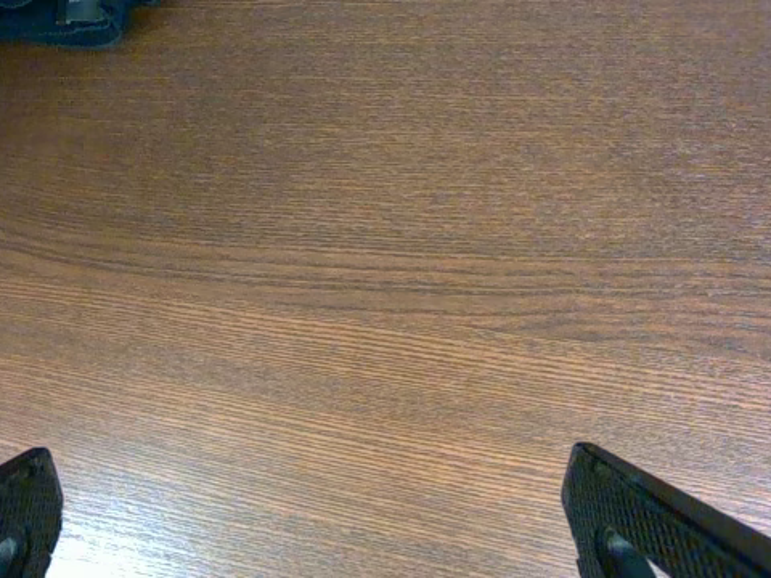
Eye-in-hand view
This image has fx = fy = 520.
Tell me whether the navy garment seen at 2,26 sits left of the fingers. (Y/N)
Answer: Y
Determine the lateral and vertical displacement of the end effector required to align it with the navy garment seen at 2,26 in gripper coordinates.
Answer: 20.2 centimetres left and 7.9 centimetres up
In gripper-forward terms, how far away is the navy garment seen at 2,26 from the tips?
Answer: roughly 30.1 centimetres
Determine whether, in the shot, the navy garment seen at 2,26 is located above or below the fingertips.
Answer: above
